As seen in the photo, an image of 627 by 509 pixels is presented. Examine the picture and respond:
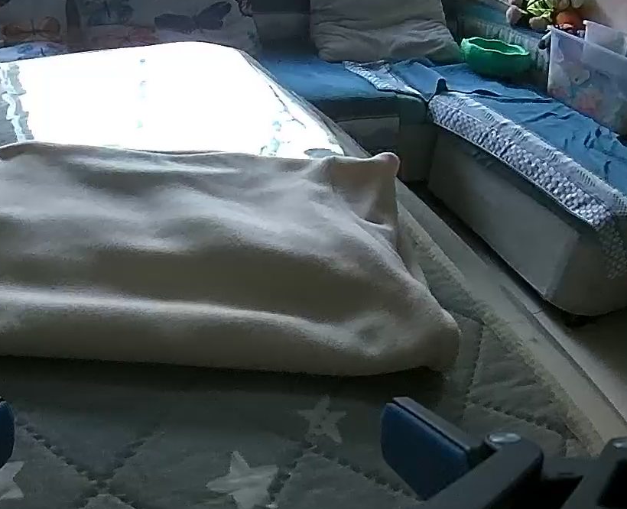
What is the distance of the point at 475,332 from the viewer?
0.879 feet

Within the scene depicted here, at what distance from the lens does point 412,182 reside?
185.0cm

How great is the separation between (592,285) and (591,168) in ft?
0.950

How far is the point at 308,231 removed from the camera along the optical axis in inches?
10.69

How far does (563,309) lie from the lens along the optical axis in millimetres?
1380

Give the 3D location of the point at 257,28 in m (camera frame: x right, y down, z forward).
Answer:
(-0.176, -0.807, 1.925)

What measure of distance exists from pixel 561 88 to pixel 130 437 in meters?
1.930

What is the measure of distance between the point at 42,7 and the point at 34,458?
1.820 meters

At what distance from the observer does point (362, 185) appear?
1.030 feet

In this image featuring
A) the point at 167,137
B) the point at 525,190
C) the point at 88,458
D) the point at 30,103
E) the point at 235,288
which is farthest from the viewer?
the point at 525,190

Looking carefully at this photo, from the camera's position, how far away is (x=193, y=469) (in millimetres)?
183

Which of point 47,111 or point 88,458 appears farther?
point 47,111

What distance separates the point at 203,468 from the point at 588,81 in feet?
6.113

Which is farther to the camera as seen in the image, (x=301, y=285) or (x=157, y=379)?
(x=301, y=285)

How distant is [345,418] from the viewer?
214mm

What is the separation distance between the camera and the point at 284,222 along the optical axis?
280 millimetres

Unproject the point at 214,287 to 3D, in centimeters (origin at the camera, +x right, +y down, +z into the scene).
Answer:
(-4.2, 1.4, 24.3)

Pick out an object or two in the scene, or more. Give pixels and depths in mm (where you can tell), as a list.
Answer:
- clear bin (593, 76)
- blue corner sofa (503, 148): 1462 mm
